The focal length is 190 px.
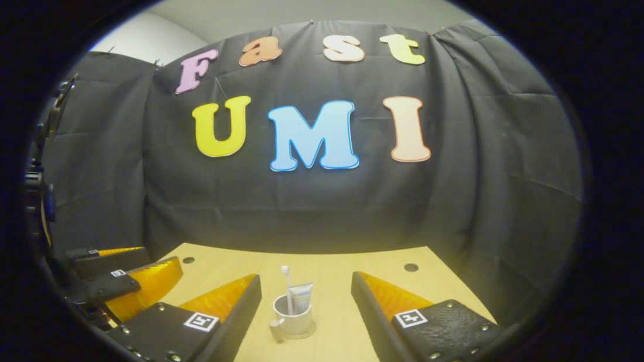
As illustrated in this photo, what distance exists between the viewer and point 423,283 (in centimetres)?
44.3

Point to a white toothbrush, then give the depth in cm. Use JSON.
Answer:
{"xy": [290, 303], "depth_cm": 28.1}

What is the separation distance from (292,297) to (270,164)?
2.014ft

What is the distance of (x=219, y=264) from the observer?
55.4 centimetres

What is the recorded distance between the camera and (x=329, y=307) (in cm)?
38.6

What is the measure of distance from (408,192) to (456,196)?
0.262m

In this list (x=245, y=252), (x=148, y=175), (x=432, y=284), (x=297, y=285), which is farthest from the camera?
(x=148, y=175)

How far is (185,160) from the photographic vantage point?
2.506 feet

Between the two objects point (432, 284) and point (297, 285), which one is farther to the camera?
point (432, 284)

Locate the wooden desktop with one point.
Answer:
(339, 353)

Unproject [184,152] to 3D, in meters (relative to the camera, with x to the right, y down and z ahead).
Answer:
(-0.691, -0.184, 0.759)

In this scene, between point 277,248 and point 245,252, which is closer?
point 245,252

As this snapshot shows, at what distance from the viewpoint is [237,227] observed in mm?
805

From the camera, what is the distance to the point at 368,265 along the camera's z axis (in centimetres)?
59.6

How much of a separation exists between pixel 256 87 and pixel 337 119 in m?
0.421

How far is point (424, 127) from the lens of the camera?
0.704 m

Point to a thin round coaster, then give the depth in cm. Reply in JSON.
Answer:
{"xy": [301, 336], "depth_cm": 27.3}

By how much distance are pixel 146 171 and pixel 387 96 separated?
1.380 metres

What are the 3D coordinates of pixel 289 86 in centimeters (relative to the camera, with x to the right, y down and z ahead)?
(-13.4, -48.8, 74.0)

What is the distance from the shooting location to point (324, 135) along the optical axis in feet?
2.443
